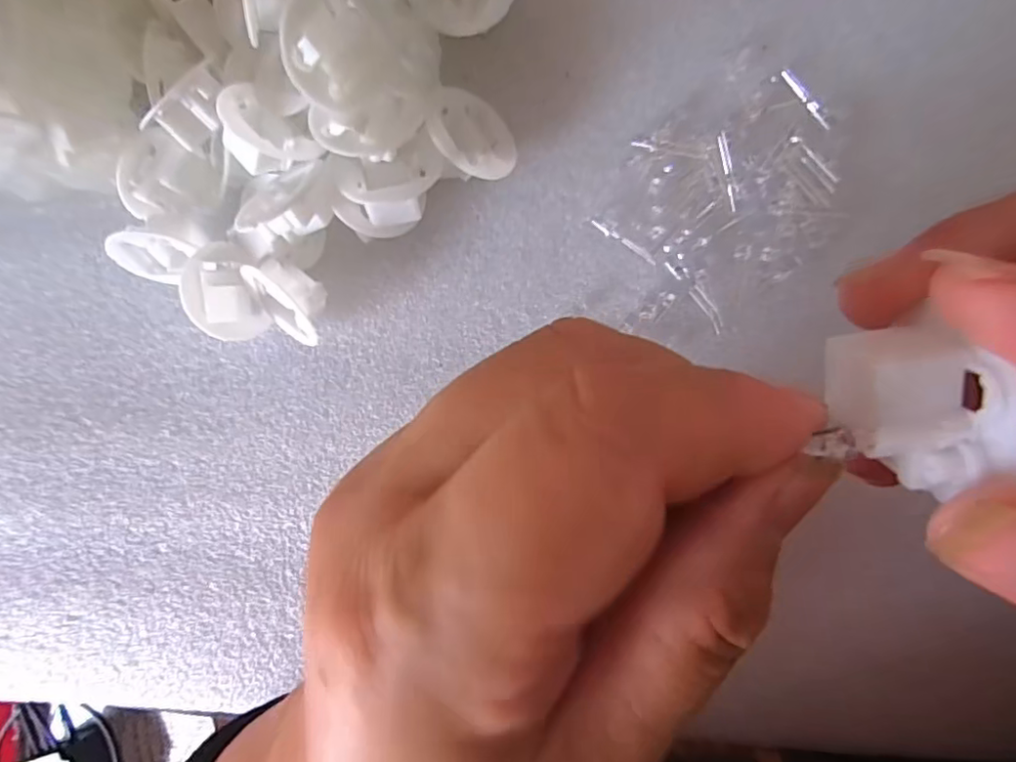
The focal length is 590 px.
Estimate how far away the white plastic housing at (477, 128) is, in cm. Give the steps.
Opposite edges: (436, 96), (511, 172)
Actual size ≈ 3.4 cm
Apparent size = √((511 - 436)² + (172 - 96)²) = 107 px
Depth = focal length × actual size / apparent size = 590 × 3.4 / 107 = 18.7 cm
